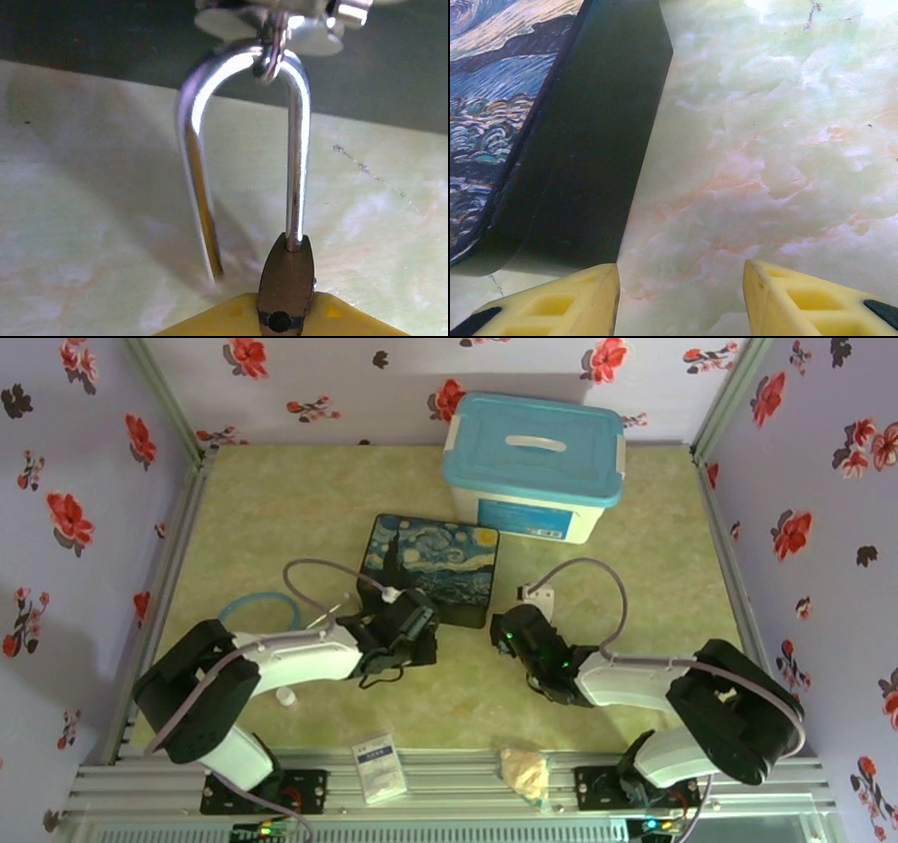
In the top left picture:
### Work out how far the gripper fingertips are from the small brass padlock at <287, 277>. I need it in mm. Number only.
8

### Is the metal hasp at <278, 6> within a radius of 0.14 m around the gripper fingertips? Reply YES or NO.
YES

